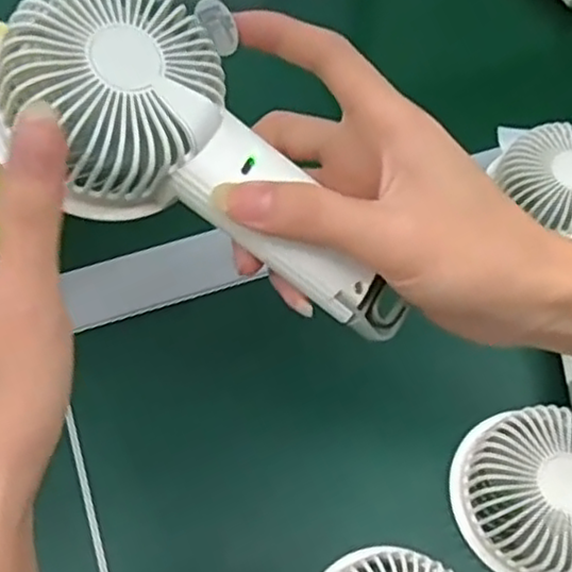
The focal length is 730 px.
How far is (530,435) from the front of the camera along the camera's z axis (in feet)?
1.232

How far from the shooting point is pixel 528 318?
10.64 inches

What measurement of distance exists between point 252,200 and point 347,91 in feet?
0.203

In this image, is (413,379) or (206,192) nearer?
(206,192)

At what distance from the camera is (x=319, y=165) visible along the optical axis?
306 millimetres

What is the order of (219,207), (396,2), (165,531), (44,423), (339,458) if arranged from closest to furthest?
(44,423) → (219,207) → (165,531) → (339,458) → (396,2)

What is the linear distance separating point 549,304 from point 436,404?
0.599 feet

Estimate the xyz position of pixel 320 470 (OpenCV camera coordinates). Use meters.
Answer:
(0.020, 0.107, 0.427)

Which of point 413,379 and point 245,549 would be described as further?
point 413,379

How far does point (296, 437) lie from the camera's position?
43.0 cm

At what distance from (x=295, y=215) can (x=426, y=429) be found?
0.227 m

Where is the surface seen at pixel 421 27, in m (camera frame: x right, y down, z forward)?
(0.155, -0.297, 0.835)

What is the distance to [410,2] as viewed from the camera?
81.9 centimetres

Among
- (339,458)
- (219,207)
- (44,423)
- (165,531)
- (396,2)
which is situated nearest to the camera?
(44,423)

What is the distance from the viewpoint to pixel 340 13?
0.861 meters

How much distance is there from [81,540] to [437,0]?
678mm

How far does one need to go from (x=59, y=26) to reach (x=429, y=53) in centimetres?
68.6

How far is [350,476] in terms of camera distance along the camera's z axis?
429mm

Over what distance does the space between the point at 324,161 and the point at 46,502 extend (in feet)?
0.749

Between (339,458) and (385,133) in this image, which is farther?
(339,458)

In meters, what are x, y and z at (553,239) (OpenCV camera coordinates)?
(0.098, -0.017, 0.273)

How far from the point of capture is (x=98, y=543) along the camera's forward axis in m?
0.376

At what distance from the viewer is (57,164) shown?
22.5 centimetres
